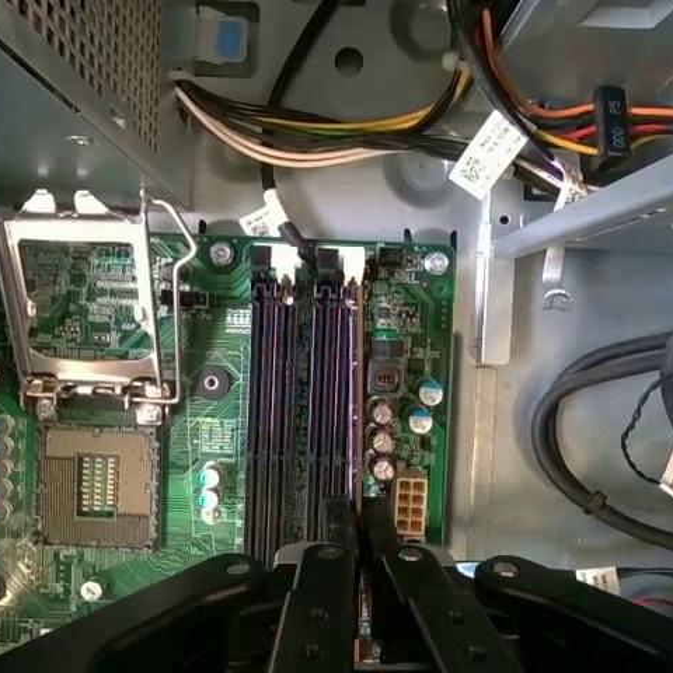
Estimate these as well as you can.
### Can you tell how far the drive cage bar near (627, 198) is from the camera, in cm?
Somewhere near 10.5 cm.

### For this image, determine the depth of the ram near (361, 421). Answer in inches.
It's roughly 6.9 in from the lens.

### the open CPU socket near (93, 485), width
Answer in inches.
1.5 in, roughly.

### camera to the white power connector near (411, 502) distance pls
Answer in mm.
179 mm from the camera.

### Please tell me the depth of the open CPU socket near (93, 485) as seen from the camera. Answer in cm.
Estimated at 18.8 cm.

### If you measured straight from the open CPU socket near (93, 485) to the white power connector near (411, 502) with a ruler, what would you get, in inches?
Around 4.2 in, point to point.

